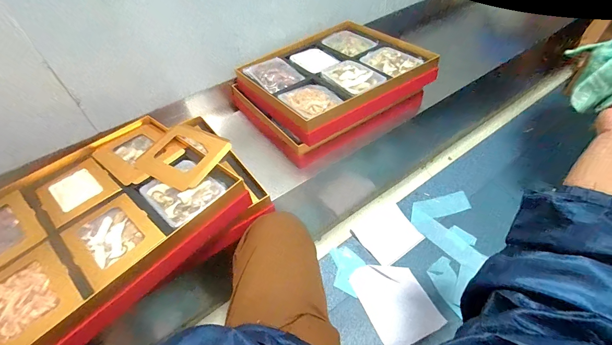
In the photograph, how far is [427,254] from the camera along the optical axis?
1.046 metres

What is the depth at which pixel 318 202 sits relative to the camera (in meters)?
0.977

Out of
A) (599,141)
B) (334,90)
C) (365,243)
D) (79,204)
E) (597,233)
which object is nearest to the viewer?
(597,233)

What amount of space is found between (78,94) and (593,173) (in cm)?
107.6

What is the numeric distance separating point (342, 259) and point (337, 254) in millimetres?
23

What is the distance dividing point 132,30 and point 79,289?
2.216ft

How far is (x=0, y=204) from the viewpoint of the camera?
640 millimetres

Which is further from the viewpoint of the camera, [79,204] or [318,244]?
[318,244]

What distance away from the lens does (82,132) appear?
0.958m

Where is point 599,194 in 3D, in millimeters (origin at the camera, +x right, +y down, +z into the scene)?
(269, 20, 281)

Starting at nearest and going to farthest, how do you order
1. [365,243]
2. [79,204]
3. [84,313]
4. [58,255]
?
[84,313], [58,255], [79,204], [365,243]

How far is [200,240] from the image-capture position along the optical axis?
59.2 cm

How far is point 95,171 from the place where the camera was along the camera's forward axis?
2.281 ft

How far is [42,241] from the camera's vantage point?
57.7cm

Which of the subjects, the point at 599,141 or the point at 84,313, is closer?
the point at 599,141

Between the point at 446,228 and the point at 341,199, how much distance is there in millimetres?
400

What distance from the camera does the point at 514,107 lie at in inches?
55.22

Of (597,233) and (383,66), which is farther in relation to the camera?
(383,66)

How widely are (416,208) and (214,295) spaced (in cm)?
76.4

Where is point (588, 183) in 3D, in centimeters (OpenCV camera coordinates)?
(27.6, 1.0, 29.9)

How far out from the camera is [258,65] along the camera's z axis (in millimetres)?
978

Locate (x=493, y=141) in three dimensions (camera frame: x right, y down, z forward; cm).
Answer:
(83.1, -13.8, 136.0)

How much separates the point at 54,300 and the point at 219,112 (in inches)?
28.13
